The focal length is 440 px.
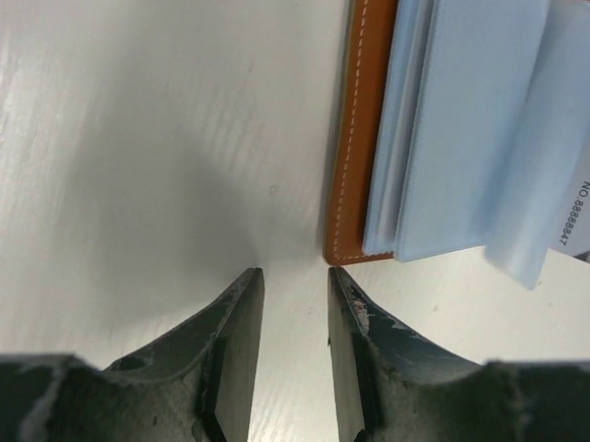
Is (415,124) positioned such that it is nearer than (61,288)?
No

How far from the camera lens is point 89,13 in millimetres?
101

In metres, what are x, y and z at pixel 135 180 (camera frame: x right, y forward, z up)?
(-0.043, 0.118, 0.011)

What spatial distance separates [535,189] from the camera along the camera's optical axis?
164 millimetres

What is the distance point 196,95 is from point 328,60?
4.0 centimetres

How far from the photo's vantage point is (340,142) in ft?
0.460

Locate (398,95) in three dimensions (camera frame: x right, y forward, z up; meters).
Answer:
(0.033, 0.139, 0.040)

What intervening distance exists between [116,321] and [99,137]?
0.054 meters

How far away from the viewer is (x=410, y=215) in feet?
0.496

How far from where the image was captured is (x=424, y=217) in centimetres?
15.6

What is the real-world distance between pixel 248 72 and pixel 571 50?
0.389 feet

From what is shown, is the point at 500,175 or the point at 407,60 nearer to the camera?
the point at 407,60

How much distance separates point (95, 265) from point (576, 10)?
0.598 feet

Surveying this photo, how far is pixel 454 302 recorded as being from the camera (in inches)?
7.56

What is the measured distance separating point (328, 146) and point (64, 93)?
0.244 feet

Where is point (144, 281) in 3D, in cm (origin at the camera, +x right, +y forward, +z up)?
(-4.4, 12.9, -1.8)

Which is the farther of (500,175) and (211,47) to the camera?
(500,175)

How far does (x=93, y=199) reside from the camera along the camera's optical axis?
115mm

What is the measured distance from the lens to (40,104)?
0.339 ft

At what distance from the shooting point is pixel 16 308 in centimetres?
11.6

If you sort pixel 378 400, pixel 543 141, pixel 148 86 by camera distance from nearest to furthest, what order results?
pixel 378 400
pixel 148 86
pixel 543 141

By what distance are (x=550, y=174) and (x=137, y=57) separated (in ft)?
0.478

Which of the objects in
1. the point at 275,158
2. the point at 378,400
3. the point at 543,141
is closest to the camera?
the point at 378,400
